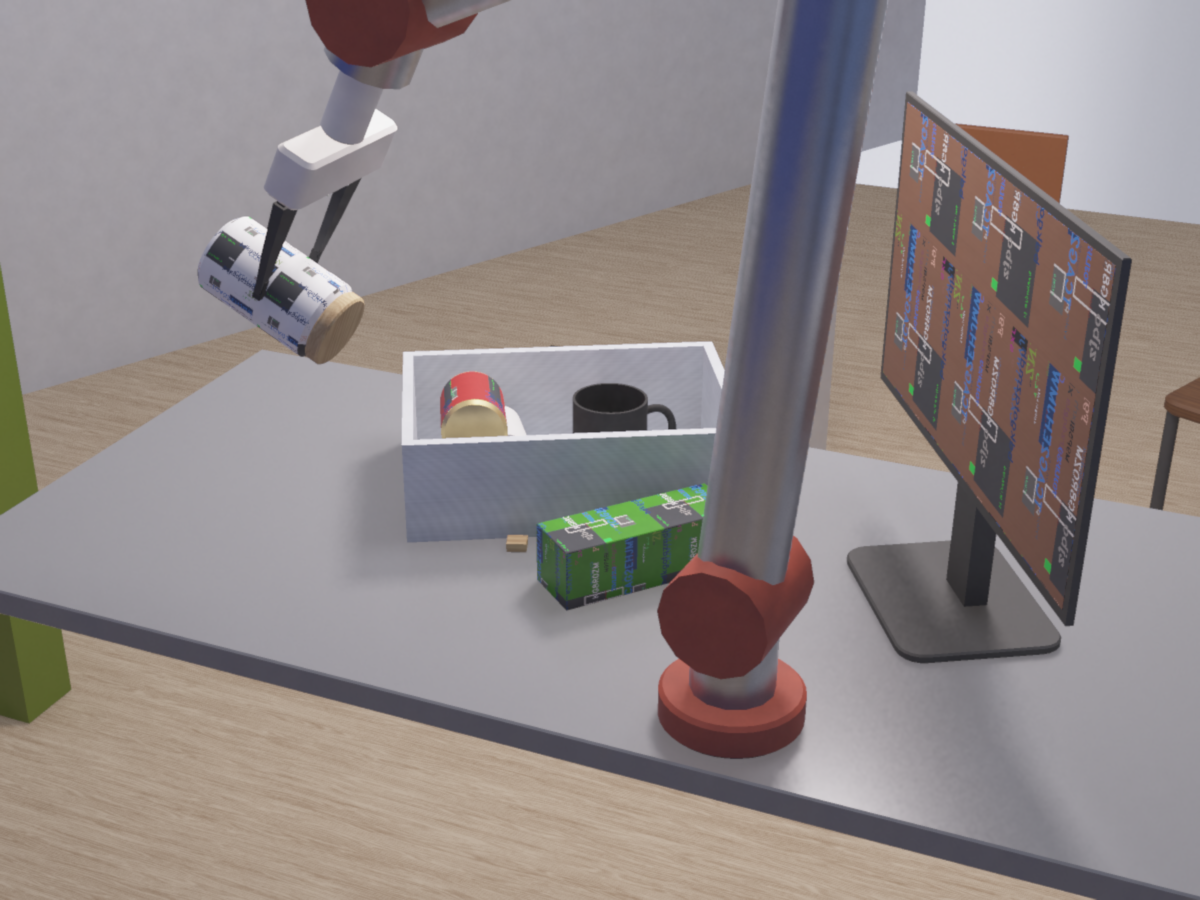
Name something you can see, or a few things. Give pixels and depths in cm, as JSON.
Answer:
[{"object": "box", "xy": [619, 547], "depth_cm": 165.3}, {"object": "jar", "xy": [289, 296], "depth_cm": 149.9}]

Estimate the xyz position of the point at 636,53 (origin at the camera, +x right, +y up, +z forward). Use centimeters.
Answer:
(12.7, 137.8, 559.2)

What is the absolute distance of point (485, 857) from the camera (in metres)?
2.723

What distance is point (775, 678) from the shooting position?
4.782 ft

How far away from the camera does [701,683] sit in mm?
1445

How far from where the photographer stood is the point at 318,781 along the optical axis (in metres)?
2.904

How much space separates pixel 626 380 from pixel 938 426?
46.2 centimetres

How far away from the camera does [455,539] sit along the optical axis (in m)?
1.785

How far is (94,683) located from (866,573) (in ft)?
6.493

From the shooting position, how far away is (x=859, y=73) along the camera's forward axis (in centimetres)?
117.3

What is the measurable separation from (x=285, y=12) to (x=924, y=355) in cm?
335.3

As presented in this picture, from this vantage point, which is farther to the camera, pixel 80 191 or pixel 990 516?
pixel 80 191

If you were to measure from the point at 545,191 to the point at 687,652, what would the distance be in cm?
424.2

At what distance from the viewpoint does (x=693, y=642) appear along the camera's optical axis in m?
1.405

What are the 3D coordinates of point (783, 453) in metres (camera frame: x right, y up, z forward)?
(0.151, -0.003, 1.321)

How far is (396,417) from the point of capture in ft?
6.805

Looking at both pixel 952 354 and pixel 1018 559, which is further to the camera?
pixel 952 354

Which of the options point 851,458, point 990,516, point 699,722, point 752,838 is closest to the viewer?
point 699,722
